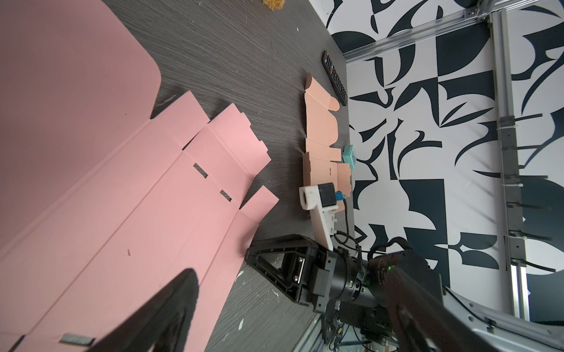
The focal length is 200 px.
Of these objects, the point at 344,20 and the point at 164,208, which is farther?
the point at 344,20

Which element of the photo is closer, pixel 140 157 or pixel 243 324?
pixel 140 157

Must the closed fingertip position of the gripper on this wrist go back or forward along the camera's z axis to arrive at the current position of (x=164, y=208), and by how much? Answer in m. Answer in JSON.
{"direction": "forward", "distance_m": 0.093}

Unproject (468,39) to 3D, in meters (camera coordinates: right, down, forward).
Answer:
(0.573, -0.385, 0.630)

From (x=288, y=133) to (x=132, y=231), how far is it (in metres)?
0.278

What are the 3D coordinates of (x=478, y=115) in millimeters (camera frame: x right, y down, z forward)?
(592, -153, 617)

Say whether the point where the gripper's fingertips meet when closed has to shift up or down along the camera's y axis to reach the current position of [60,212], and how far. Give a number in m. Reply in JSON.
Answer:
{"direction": "up", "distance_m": 0.023}

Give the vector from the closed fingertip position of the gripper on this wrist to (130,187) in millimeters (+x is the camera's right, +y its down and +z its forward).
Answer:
(-132, -35, 71)

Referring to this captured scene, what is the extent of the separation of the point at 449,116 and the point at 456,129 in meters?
0.047

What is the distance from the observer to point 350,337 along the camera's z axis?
52.2cm

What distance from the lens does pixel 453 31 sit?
0.649 meters

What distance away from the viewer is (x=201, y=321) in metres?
0.212

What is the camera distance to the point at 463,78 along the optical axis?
0.635 meters

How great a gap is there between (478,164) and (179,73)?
32.36 inches

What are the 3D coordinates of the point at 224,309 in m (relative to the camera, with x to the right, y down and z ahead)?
(-0.079, 0.161, 0.239)

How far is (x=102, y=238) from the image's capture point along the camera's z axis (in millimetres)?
149

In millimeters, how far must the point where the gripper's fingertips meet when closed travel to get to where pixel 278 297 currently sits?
283

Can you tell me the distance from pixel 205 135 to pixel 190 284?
169mm

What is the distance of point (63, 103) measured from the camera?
135 millimetres

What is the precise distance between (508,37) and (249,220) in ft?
2.865

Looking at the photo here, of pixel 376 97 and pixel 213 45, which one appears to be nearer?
pixel 213 45

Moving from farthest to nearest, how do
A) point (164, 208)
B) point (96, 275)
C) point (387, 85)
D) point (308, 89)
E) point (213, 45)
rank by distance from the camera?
1. point (387, 85)
2. point (308, 89)
3. point (213, 45)
4. point (164, 208)
5. point (96, 275)

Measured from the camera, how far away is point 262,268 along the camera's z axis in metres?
0.246

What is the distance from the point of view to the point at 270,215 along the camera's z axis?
32.2cm

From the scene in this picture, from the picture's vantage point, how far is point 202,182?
22.1 cm

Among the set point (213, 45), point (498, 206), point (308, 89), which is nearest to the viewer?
point (213, 45)
